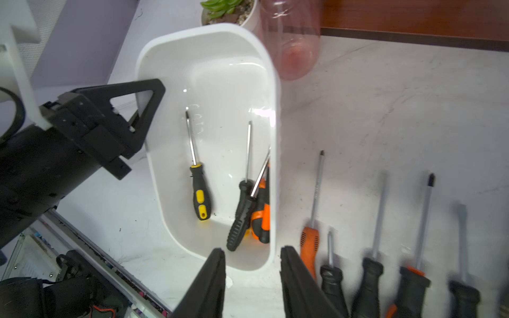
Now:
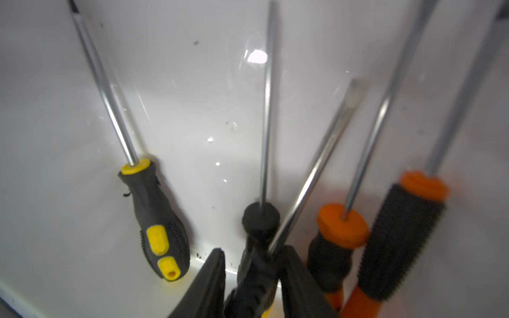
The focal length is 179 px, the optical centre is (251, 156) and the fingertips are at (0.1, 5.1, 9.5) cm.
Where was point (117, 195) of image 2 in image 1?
[185, 178]
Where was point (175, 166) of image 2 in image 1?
[209, 166]
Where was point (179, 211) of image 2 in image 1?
[208, 188]
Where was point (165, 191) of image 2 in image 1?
[204, 178]
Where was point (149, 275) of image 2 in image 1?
[193, 216]
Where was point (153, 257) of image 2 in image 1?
[197, 204]
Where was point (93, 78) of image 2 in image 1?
[188, 133]
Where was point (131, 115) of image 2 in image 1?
[196, 147]
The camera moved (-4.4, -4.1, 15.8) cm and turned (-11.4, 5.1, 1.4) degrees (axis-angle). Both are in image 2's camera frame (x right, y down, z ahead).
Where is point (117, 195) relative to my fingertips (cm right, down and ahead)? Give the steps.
Match in image 1: (185, 178)
Lens distortion: small
Without the rotation = (185, 178) rotated by (11.4, -5.1, -1.4) degrees = (167, 144)
Shift in y = 144 - 195 = -51 px
Pixels from centre = 144 - 156 = -12 px
Depth = (focal length * move down - pixels from centre * move ahead) / shift = (179 * (-4.1) - (-12) * 15.8) / (-51) = (-733.9 - (-189.6)) / (-51) = -544.3 / (-51) = 10.7 cm
Right of the camera ≈ -8.1 cm
Down from the camera ≈ 2.2 cm
From the fingertips = (right, down, depth) - fingertips = (-8.1, 2.2, 10.7) - (0.1, 5.1, 9.5) = (-8.2, -2.9, 1.2) cm
Is that point where the fingertips would close? no
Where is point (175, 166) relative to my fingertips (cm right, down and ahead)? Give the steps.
Match in image 1: (209, 166)
Lens distortion: small
Without the rotation = (209, 166) rotated by (11.4, -5.1, -1.4) degrees = (191, 131)
Shift in y = 131 - 166 = -35 px
Pixels from centre = 131 - 156 = -25 px
Depth = (focal length * move down - pixels from centre * move ahead) / shift = (179 * (-4.1) - (-25) * 15.8) / (-35) = (-733.9 - (-395)) / (-35) = -338.9 / (-35) = 9.7 cm
Right of the camera = (x - centre x) * depth / focal length = (175 - 251) * 9.7 / 179 = -4.1 cm
Down from the camera = (y - centre y) * depth / focal length = (166 - 156) * 9.7 / 179 = 0.5 cm
From the fingertips = (right, down, depth) - fingertips = (-4.1, 0.5, 9.7) - (0.1, 5.1, 9.5) = (-4.2, -4.6, 0.2) cm
Is that point where the fingertips would close? no
